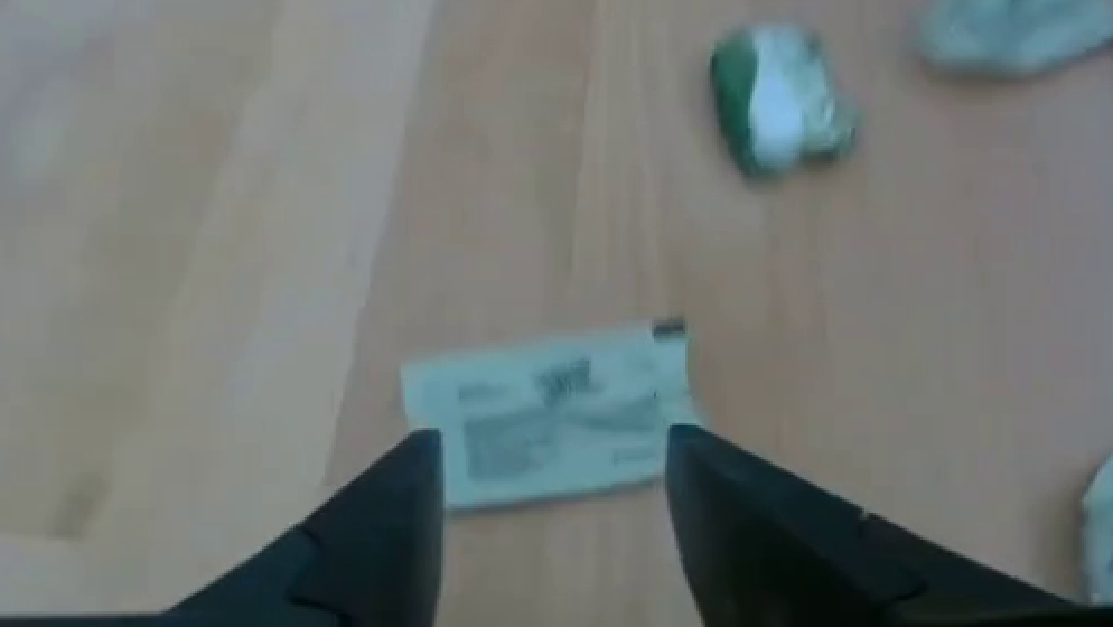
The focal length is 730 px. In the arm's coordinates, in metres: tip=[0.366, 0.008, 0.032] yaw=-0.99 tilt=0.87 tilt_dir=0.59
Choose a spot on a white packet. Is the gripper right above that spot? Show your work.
White packet: pixel (549, 415)
Where the gripper would land: (538, 518)
Error right in the image ≈ 0.003 m
Error up in the image ≈ 0.021 m
Image right, in the arm's axes = (cos(yaw), sin(yaw)) = (cos(-0.99), sin(-0.99)) = (0.549, -0.836)
Image up, in the arm's axes = (-sin(yaw), cos(yaw)) = (0.836, 0.549)
Move = error right × image right + error up × image up = 0.003 × (0.549, -0.836) + 0.021 × (0.836, 0.549) = (0.019, 0.009) m
Goal = tip + move = (0.366, 0.008) + (0.019, 0.009) = (0.385, 0.017) m
Distance to move = √(0.019² + 0.009²) = 0.021 m
Lined up (within 0.02 m)? 0.021 ≥ 0.02, so no
